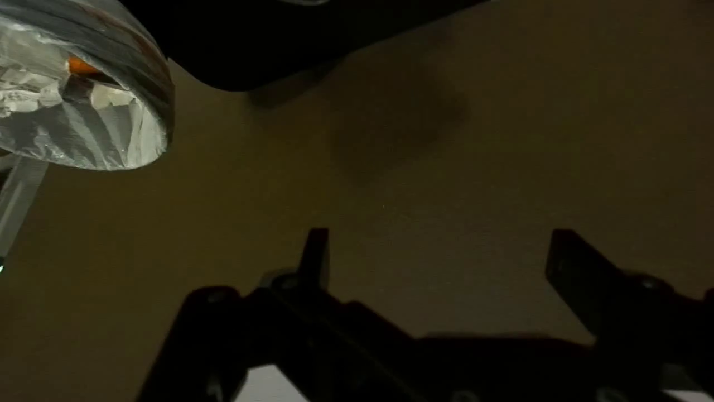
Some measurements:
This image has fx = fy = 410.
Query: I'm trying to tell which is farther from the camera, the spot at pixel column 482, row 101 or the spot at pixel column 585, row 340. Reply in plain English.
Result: The spot at pixel column 482, row 101 is more distant.
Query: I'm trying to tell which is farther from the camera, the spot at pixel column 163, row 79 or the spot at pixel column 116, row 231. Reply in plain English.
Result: The spot at pixel column 116, row 231 is more distant.
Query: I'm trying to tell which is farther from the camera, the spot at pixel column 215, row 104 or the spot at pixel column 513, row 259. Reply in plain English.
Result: The spot at pixel column 215, row 104 is more distant.
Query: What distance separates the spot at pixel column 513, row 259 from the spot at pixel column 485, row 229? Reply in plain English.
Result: My estimate is 4.7 cm.
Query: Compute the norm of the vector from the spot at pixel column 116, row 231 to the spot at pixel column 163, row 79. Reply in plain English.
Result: About 49.3 cm apart.
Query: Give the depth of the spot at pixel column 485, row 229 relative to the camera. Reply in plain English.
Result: That's 47.3 cm.
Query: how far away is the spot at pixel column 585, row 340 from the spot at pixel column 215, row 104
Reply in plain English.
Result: I'd say 74.1 cm.
